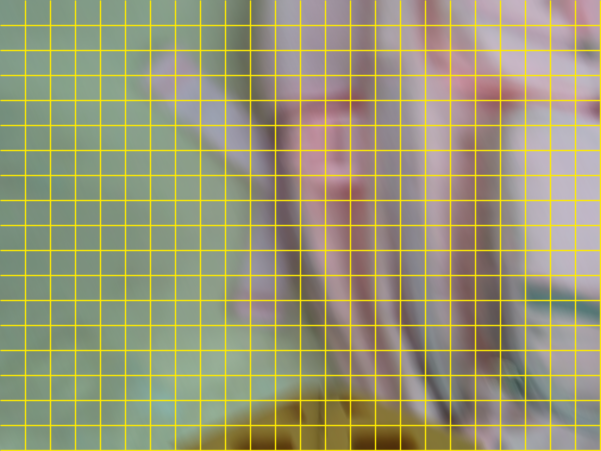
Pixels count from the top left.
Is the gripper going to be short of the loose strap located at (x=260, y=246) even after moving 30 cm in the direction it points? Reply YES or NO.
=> NO
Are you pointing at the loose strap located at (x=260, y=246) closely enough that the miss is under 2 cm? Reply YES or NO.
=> NO
